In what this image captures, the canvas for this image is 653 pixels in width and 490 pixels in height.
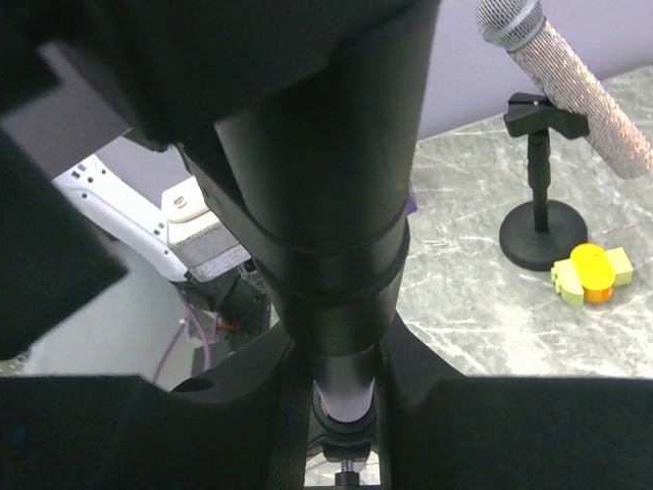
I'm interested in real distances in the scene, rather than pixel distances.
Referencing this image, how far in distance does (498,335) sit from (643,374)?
15.3 centimetres

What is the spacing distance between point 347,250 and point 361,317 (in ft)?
0.066

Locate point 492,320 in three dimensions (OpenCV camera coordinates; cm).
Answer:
(20.7, 9.4, 53.7)

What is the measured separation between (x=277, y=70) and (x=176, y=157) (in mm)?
871

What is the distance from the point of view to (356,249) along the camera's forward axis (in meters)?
0.076

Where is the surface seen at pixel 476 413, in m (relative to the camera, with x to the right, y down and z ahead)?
(0.011, 0.012, 0.032)

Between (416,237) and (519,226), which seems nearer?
(519,226)

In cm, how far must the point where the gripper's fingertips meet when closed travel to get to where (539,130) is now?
36.3

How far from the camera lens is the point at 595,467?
0.094 feet

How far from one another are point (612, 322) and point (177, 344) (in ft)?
2.033

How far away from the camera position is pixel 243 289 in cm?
67.0

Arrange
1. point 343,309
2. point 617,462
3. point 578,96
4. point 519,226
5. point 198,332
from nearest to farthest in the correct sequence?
point 617,462
point 343,309
point 578,96
point 519,226
point 198,332

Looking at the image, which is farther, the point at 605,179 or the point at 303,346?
the point at 605,179

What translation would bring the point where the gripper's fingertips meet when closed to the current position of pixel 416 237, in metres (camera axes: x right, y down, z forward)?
(0.130, -0.029, 0.509)

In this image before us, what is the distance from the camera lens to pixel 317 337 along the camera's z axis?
0.301 ft

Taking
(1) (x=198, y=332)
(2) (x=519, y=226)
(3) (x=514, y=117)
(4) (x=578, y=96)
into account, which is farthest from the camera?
(1) (x=198, y=332)

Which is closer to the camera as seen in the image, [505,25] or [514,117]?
[505,25]

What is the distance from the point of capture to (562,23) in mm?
654

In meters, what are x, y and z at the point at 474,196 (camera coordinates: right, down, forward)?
(0.226, -0.074, 0.657)

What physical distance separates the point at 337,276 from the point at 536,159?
0.445 metres

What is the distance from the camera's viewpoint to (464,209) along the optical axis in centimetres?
65.0

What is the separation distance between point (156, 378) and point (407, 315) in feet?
1.320

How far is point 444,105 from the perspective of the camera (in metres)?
0.761

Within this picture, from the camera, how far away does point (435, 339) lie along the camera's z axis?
1.818 ft

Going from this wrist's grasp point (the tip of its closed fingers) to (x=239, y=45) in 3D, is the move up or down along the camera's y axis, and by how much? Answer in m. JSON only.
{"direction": "up", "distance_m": 0.038}

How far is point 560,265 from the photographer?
1.659 feet

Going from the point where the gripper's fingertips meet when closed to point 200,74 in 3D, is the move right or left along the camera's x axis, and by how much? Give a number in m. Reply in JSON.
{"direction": "left", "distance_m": 0.019}
